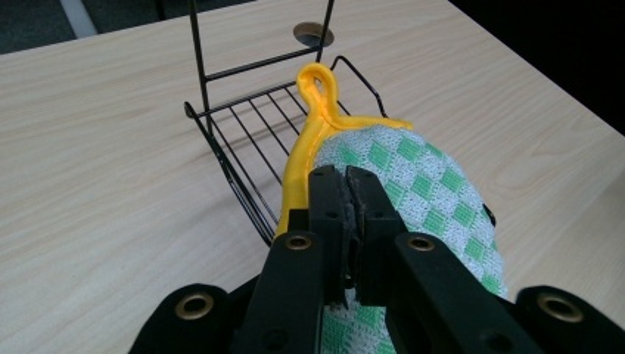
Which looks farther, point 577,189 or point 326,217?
point 577,189

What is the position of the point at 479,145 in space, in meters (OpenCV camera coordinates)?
(0.173, -0.033, 0.330)

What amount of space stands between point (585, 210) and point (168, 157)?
392 millimetres

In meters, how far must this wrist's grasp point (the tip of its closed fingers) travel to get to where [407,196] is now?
0.036

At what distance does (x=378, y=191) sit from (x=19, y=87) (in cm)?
33.3

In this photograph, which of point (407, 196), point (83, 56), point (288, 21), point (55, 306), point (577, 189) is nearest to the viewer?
point (407, 196)

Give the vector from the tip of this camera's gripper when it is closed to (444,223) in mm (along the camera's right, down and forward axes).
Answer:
(45, 12, 18)

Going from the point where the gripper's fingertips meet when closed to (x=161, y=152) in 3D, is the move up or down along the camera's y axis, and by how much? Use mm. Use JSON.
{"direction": "up", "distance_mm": 28}

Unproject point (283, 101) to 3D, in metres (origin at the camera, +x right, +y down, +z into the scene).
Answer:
(-0.028, -0.075, 0.313)

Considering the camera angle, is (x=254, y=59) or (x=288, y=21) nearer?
(x=254, y=59)

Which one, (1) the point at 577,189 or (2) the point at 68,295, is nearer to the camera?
(2) the point at 68,295

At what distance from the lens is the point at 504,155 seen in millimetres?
329

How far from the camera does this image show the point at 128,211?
233mm

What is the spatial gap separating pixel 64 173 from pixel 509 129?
0.424 m

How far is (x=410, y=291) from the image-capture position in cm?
6.5

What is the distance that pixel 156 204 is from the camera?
239 mm

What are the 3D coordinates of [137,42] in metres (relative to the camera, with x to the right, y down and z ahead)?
(-0.178, -0.137, 0.323)

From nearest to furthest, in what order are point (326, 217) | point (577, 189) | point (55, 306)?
1. point (326, 217)
2. point (55, 306)
3. point (577, 189)

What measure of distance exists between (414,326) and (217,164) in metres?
0.226

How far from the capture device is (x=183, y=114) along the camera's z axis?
286mm

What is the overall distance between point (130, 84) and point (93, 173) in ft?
0.316

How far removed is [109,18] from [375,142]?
5.402 ft

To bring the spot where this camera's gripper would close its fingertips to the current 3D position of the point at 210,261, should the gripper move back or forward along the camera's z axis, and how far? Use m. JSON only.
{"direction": "forward", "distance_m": 0.111}

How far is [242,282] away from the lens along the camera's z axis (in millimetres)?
221

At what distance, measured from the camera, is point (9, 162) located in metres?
0.236

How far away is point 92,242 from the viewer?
0.217 metres

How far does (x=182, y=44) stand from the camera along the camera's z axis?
13.04 inches
